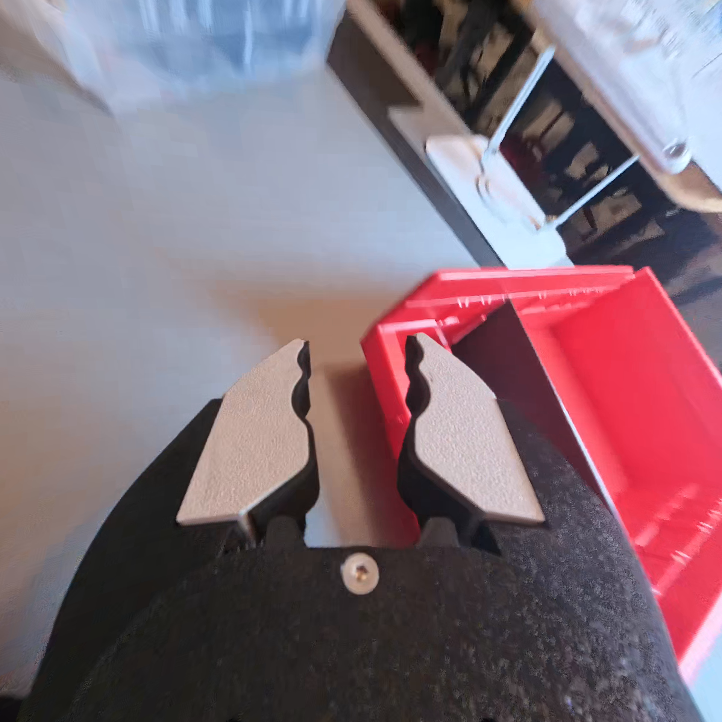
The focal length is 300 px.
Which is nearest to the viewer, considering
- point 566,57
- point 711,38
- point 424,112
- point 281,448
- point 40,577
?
point 281,448

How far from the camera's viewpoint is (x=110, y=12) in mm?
192

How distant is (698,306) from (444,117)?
328.4 centimetres

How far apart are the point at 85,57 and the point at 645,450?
568mm

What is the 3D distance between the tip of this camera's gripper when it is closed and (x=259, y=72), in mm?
354

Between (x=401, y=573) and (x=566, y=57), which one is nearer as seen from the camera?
(x=401, y=573)

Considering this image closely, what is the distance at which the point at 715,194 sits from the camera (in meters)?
0.263

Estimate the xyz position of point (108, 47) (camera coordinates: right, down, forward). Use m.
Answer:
(-0.171, -0.213, 0.206)

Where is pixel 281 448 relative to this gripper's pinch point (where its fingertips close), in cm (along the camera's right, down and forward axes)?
(-2.0, 3.0, -6.8)

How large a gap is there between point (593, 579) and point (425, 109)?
0.567 m

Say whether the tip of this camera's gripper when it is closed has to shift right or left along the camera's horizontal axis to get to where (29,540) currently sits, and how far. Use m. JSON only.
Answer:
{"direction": "left", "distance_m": 0.156}

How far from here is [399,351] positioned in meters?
0.203

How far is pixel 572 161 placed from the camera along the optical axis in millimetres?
1936

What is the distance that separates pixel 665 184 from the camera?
280mm

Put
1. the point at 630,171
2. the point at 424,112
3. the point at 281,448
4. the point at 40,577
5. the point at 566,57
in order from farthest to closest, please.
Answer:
1. the point at 630,171
2. the point at 424,112
3. the point at 566,57
4. the point at 40,577
5. the point at 281,448

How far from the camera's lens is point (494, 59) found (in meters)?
2.176

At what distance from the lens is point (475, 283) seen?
0.186 m

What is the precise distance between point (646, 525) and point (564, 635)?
0.973 feet

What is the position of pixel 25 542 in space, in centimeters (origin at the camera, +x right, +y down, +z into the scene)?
(-15.7, 8.5, 14.2)

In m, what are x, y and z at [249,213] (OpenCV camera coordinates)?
(-0.096, -0.126, 0.259)

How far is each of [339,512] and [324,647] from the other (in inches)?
6.72

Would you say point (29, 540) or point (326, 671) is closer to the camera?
point (326, 671)

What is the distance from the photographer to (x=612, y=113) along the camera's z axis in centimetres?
28.2

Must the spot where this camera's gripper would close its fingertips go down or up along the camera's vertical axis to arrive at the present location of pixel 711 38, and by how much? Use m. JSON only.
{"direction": "up", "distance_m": 0.249}

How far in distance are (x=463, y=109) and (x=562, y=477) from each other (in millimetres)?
2813

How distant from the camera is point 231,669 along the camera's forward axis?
40 millimetres
